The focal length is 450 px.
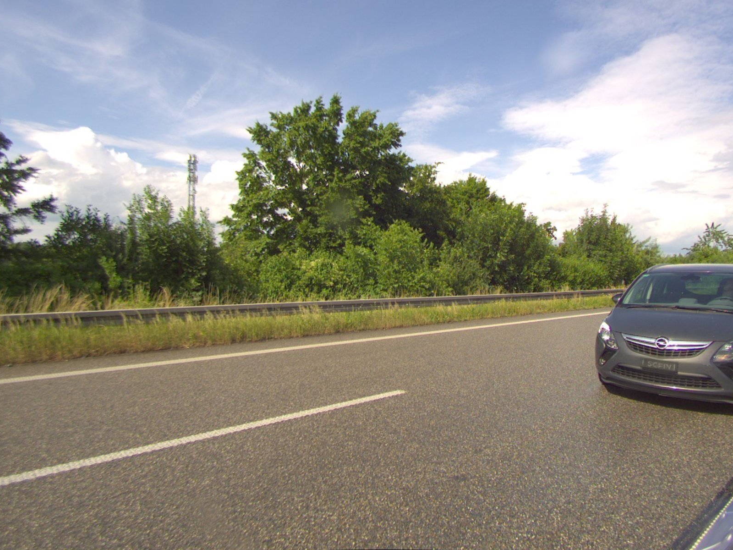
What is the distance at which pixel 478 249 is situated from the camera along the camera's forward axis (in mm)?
21970

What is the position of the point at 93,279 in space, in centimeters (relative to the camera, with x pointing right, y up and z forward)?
(-641, -11, 1103)

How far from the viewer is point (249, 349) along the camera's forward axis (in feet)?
29.0

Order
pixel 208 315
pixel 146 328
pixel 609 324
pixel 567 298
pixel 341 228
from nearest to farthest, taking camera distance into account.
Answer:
pixel 609 324 → pixel 146 328 → pixel 208 315 → pixel 567 298 → pixel 341 228

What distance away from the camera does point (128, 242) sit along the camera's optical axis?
1239 centimetres

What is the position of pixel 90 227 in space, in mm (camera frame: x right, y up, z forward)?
(-8640, 1451, 14688)

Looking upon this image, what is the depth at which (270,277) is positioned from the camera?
611 inches

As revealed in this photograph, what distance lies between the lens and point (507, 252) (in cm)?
2130

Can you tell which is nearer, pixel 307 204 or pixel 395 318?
pixel 395 318

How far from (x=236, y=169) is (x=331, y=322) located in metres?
13.4

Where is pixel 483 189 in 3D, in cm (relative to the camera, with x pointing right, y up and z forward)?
(810, 564, 3103)

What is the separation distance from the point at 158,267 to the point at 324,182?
11.7m

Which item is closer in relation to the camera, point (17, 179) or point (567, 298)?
point (567, 298)

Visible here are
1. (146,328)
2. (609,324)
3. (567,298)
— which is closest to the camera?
(609,324)

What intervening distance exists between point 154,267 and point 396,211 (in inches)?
643

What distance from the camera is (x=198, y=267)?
41.8 ft

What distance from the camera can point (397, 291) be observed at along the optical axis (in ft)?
55.5

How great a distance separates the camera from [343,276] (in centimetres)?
1658

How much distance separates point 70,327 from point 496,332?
9064mm

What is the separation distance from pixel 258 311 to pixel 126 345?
115 inches

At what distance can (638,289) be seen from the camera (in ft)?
21.4

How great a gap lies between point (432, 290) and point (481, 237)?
640 centimetres

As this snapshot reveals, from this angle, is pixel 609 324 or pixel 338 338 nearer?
pixel 609 324
